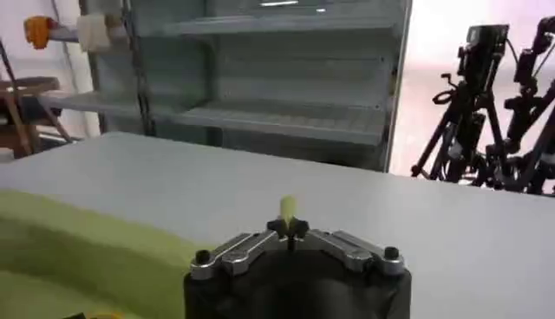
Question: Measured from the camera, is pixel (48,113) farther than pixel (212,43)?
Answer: Yes

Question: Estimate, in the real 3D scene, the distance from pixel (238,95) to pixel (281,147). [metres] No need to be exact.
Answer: 0.4

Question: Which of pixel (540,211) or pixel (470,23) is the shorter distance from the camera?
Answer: pixel (540,211)

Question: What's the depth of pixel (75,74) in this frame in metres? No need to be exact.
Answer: 2.4

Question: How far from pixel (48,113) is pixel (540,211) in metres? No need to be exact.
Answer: 2.9

